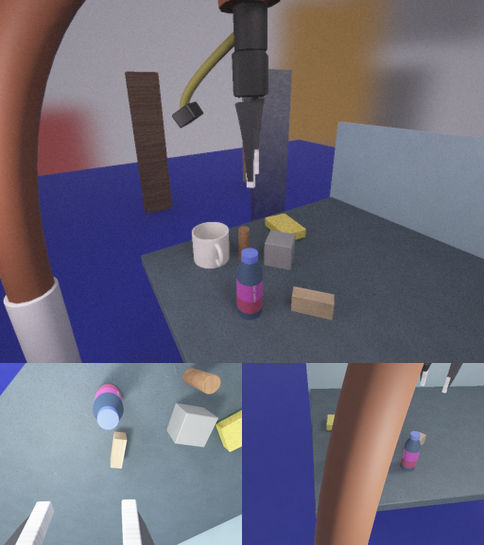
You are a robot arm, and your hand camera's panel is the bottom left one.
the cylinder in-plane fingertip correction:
6.1 inches to the right, 2.0 inches up
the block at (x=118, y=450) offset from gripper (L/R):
1.0 inches to the right
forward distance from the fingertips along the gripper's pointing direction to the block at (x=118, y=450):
9.4 inches
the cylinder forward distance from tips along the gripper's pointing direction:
7.8 inches
